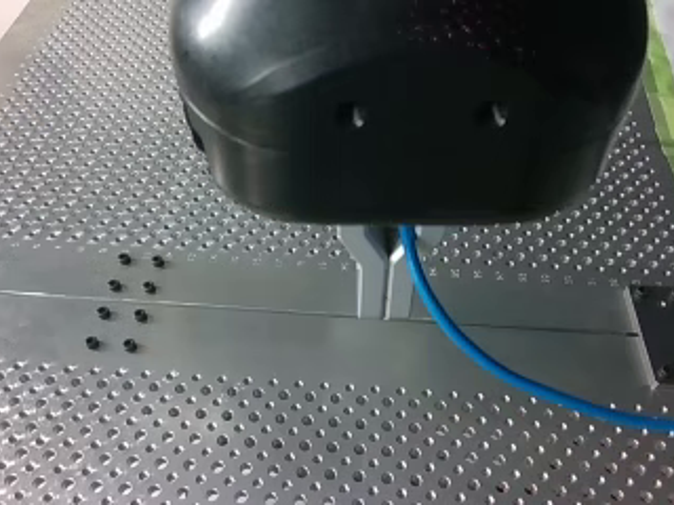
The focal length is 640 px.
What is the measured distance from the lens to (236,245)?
591 millimetres

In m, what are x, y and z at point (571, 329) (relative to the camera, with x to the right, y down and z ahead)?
(0.197, 0.065, 0.536)

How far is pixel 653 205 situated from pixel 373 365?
342mm

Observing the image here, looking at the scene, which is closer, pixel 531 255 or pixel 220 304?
pixel 220 304

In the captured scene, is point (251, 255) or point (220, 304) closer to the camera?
point (220, 304)

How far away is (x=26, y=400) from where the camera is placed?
0.480 m

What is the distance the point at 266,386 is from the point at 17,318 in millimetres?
218

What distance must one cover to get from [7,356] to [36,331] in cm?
2.9

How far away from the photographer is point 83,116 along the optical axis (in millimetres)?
715

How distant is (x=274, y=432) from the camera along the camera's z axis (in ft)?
1.531

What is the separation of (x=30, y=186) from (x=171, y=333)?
0.793 feet

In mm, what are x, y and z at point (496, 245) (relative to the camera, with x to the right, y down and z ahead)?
(148, -7, 598)

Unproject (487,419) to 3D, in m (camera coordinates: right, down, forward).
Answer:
(0.113, 0.126, 0.478)

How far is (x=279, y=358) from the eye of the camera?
1.673 feet

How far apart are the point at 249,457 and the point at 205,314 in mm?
135

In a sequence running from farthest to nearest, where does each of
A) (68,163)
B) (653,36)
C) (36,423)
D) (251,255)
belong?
1. (653,36)
2. (68,163)
3. (251,255)
4. (36,423)

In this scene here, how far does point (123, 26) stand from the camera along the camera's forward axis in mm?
842

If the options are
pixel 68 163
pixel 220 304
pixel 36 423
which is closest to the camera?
pixel 36 423

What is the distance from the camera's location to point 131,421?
0.475 metres

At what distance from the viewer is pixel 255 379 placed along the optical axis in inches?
19.55

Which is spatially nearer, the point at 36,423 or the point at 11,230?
the point at 36,423

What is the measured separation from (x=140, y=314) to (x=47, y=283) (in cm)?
9.3

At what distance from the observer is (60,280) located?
1.831 ft
